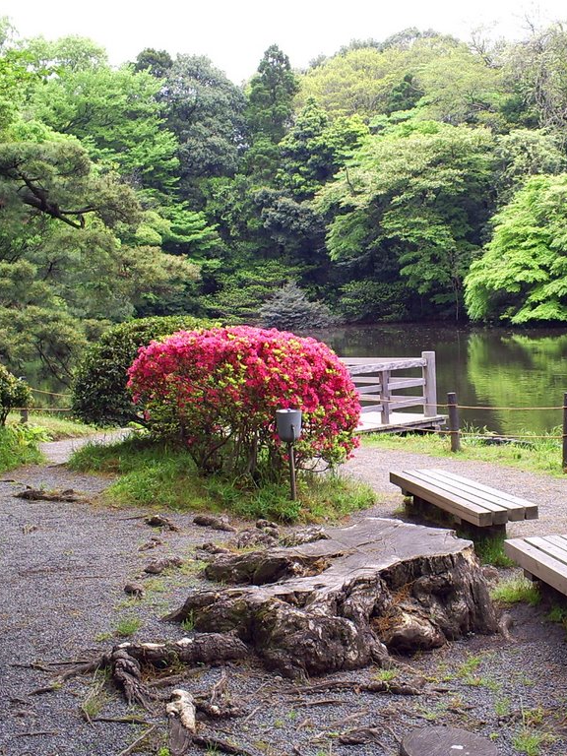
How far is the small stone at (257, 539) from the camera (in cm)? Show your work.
Opposite edges: (231, 541), (277, 538)
Physical size ≈ 29.3 cm
Apparent size = sqrt((277 - 231)^2 + (541 - 538)^2) = 46 px
Focal length ≈ 850 px
Distance from the camera = focal length * physical size / apparent size = 850 * 29.3 / 46 = 541.4 cm
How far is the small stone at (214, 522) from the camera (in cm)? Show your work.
Opposite edges: (192, 520), (235, 527)
Physical size ≈ 30.4 cm
Apparent size = sqrt((235 - 192)^2 + (527 - 520)^2) = 44 px
Distance from the camera = focal length * physical size / apparent size = 850 * 30.4 / 44 = 587.3 cm
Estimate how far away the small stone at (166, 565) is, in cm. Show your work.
Opposite edges: (143, 570), (183, 560)
Physical size ≈ 23.3 cm
Apparent size = sqrt((183 - 143)^2 + (570 - 560)^2) = 41 px
Distance from the camera = focal length * physical size / apparent size = 850 * 23.3 / 41 = 483.0 cm
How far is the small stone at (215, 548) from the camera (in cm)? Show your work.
Opposite edges: (198, 545), (228, 553)
Physical size ≈ 18.9 cm
Apparent size = sqrt((228 - 198)^2 + (553 - 545)^2) = 31 px
Distance from the camera = focal length * physical size / apparent size = 850 * 18.9 / 31 = 518.2 cm
